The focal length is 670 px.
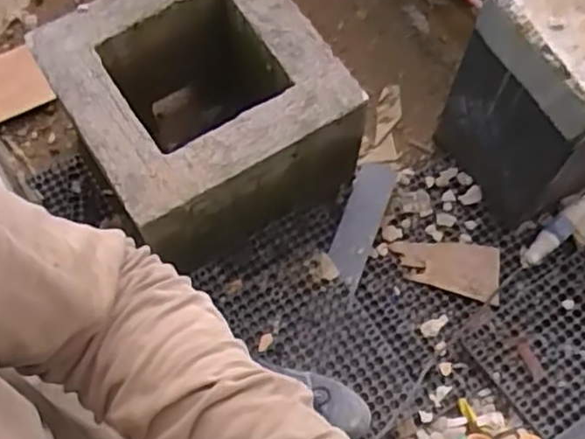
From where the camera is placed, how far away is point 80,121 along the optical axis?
1282mm

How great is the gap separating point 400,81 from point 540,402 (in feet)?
2.87

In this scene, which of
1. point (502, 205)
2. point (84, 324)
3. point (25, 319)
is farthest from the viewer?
point (502, 205)

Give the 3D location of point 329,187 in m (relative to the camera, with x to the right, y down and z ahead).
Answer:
(0.082, -0.069, 1.543)

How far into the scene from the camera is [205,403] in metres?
0.33

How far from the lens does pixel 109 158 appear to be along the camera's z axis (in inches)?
48.33

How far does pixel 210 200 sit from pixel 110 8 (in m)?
0.45

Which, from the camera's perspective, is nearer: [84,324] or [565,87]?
[84,324]

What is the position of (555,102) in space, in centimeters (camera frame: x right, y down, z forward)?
(46.3, -20.2, 122.8)

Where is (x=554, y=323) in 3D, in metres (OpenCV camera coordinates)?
(0.556, 0.224, 1.441)

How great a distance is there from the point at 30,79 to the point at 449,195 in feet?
3.58

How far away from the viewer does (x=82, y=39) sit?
132.5 centimetres

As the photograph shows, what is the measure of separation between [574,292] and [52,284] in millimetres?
1357

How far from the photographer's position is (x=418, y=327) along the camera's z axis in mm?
1467

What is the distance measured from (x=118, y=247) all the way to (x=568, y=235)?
1.31 m

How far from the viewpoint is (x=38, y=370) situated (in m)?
0.36

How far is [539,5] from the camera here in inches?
47.90

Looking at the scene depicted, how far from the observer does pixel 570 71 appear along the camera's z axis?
3.838 feet

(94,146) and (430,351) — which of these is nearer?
(94,146)

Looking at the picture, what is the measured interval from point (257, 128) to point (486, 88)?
0.48 meters

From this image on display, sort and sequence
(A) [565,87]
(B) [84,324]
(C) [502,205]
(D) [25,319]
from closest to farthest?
1. (D) [25,319]
2. (B) [84,324]
3. (A) [565,87]
4. (C) [502,205]

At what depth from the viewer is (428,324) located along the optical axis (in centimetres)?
147.2

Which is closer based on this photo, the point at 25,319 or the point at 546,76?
the point at 25,319
